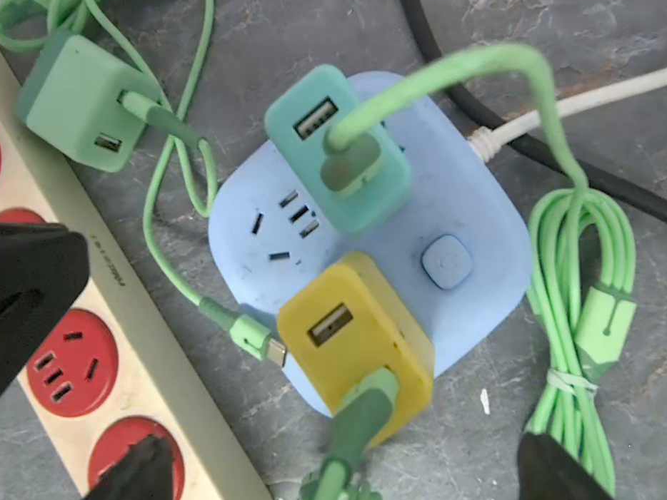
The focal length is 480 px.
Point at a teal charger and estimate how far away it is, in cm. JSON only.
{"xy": [357, 180], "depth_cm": 12.2}
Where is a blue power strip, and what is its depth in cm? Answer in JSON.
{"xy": [453, 246], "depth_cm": 16.3}
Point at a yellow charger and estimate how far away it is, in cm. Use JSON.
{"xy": [348, 326], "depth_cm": 12.2}
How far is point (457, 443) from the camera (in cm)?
18.7
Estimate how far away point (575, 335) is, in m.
0.171
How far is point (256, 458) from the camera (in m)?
0.197
